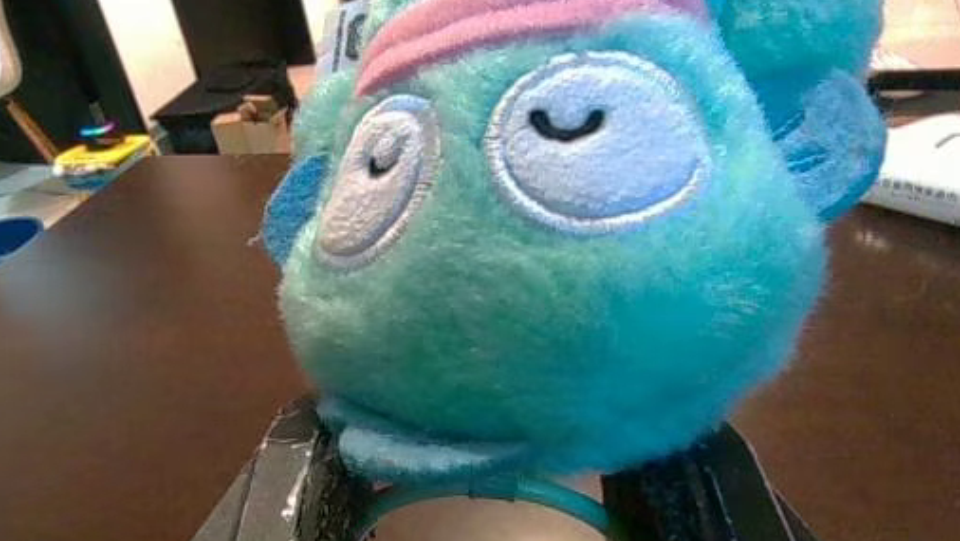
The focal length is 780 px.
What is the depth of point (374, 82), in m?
0.090
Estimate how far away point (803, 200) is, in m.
0.078
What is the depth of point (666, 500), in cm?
7.9
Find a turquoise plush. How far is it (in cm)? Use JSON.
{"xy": [547, 240], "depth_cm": 7.3}
